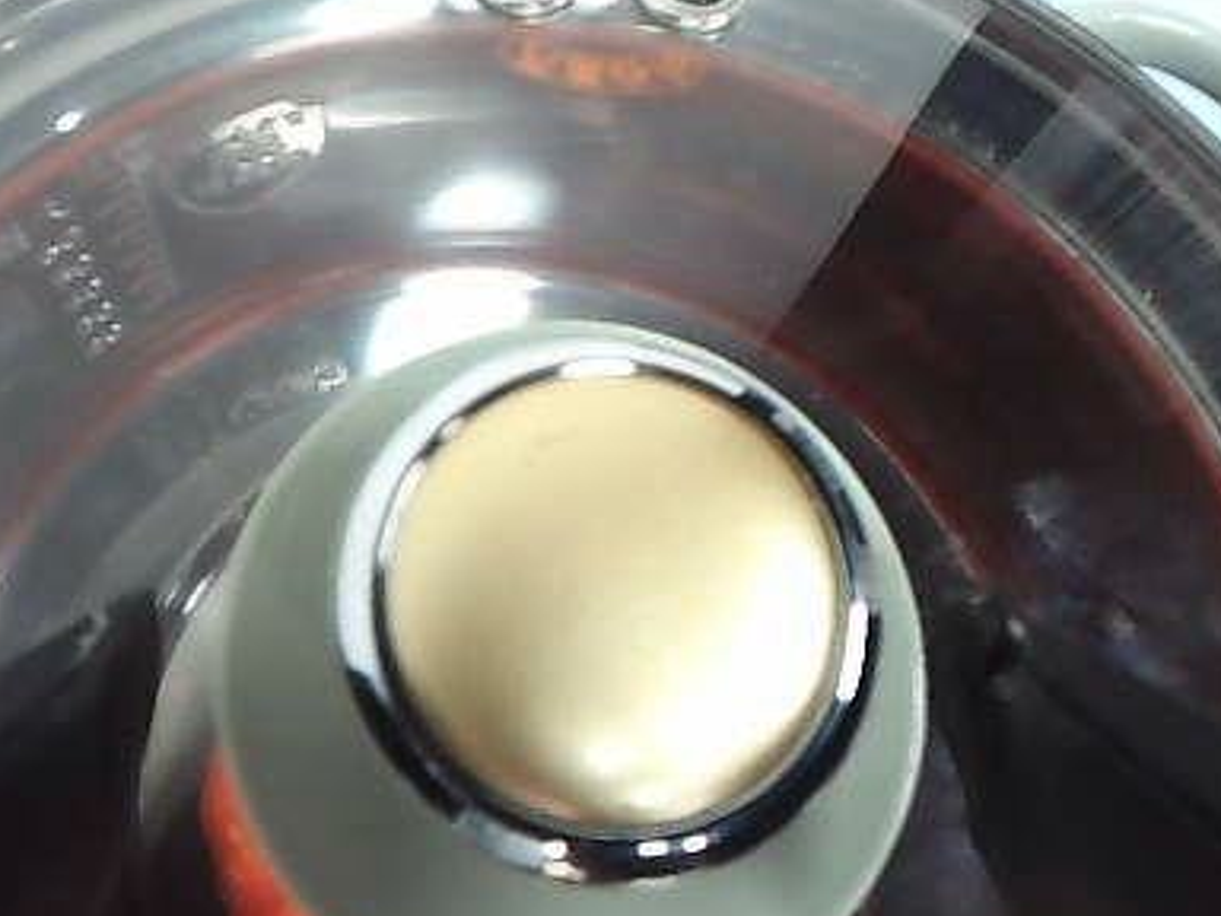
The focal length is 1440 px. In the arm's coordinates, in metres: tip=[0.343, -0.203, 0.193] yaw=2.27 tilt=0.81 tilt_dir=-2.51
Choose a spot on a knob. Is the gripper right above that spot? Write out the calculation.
Knob: at (608, 675)
Going straight down, the gripper lands at: (551, 634)
Error right in the image: about 0.004 m
Error up in the image: about -0.007 m
Image right, in the arm's axes = (cos(yaw), sin(yaw)) = (cos(2.27), sin(2.27)) = (-0.644, 0.765)
Image up, in the arm's axes = (-sin(yaw), cos(yaw)) = (-0.765, -0.644)
Move = error right * image right + error up * image up = 0.004 * (-0.644, 0.765) + (-0.007) * (-0.765, -0.644) = (0.003, 0.008) m
Goal = tip + move = (0.343, -0.203) + (0.003, 0.008) = (0.346, -0.195) m
Length of the move = sqrt(0.003^2 + 0.008^2) = 0.009 m
Lined up (within 0.02 m)? 0.009 < 0.02, so yes
